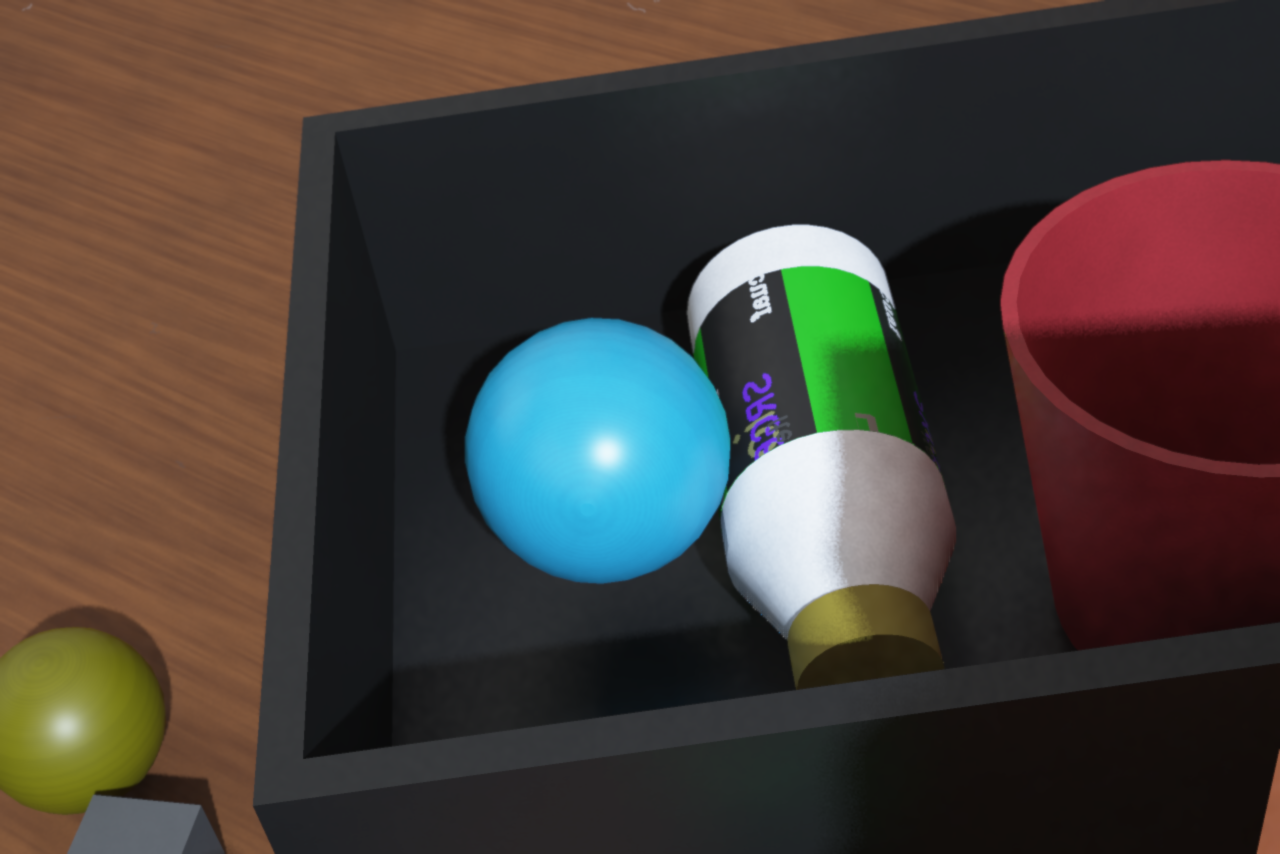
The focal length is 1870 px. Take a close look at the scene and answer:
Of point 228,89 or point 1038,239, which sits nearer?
point 1038,239

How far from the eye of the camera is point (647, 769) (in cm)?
31.6

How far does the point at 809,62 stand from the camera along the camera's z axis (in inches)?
17.63

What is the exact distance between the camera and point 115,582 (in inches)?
17.95

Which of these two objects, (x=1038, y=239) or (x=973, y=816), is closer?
(x=973, y=816)

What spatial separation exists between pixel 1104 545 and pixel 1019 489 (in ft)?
0.265

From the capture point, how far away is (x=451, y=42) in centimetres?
60.9

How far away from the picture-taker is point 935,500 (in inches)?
15.34

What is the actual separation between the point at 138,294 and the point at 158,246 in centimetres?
2.1

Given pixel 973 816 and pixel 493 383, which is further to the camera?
pixel 493 383

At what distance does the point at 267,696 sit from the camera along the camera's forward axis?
329mm

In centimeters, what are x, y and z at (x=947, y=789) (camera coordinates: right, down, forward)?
(5.4, 6.4, 32.8)

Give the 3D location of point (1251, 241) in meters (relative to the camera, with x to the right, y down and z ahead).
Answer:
(0.127, -0.039, 0.389)

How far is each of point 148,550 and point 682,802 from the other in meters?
0.193

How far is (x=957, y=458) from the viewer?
449 mm

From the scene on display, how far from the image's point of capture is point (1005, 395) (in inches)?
18.21

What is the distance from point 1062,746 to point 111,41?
442 millimetres

